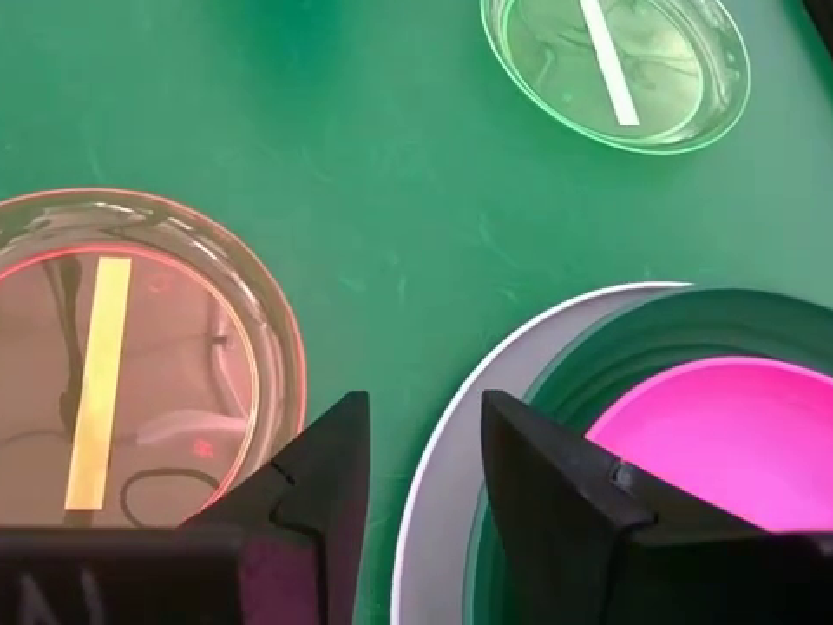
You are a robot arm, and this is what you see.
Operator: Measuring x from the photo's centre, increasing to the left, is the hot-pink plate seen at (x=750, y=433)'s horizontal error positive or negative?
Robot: negative
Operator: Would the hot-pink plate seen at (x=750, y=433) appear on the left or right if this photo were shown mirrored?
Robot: left
